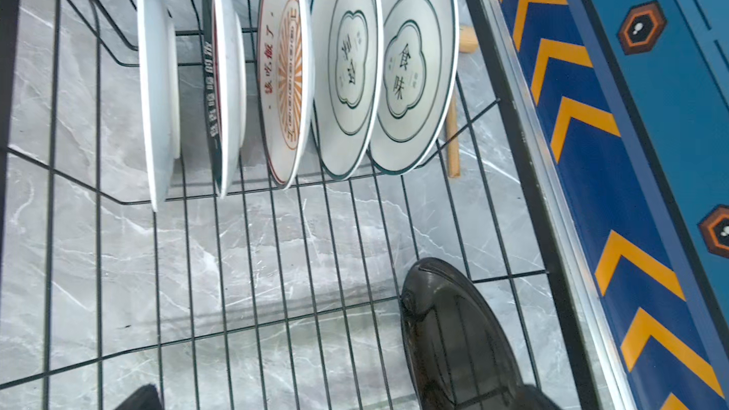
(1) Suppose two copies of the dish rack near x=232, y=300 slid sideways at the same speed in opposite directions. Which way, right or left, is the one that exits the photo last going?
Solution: right
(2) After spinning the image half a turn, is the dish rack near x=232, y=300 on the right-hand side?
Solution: yes
